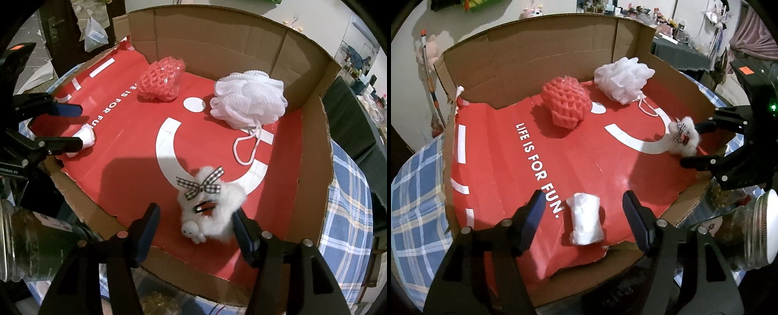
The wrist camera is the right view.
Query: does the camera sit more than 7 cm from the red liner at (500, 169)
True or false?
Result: true
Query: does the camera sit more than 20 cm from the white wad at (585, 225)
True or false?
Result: false
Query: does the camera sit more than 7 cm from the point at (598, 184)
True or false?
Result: true
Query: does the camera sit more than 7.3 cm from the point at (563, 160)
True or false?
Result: true
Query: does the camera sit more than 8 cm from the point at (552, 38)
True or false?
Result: true
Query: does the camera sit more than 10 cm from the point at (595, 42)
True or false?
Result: true
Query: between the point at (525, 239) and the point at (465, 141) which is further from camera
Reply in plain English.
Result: The point at (465, 141) is deeper.
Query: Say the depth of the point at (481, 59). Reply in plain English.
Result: It's 13.5 cm away.
